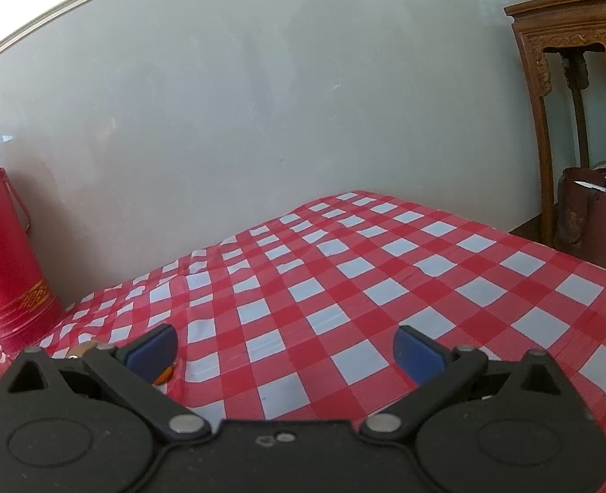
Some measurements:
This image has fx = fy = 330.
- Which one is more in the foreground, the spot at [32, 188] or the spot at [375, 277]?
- the spot at [375, 277]
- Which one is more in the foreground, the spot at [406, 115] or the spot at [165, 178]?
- the spot at [165, 178]
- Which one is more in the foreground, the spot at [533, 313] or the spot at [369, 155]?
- the spot at [533, 313]
